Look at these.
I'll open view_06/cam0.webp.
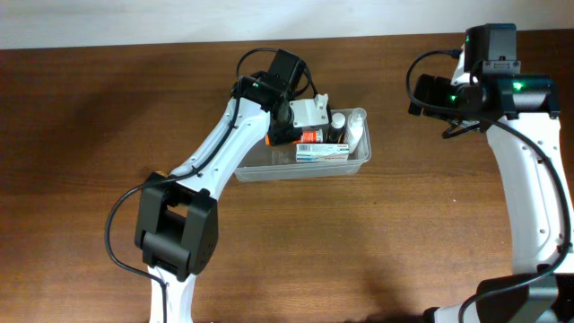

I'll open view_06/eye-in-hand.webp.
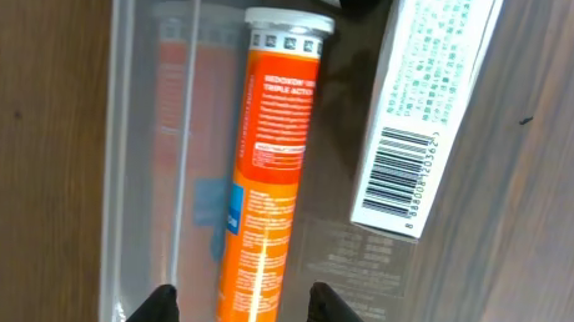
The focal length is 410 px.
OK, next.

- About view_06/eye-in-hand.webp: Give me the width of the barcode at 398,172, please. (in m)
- 0.015m
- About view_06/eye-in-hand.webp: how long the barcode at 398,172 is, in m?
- 0.025m
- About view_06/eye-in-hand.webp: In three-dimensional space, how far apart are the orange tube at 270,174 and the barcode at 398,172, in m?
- 0.050m
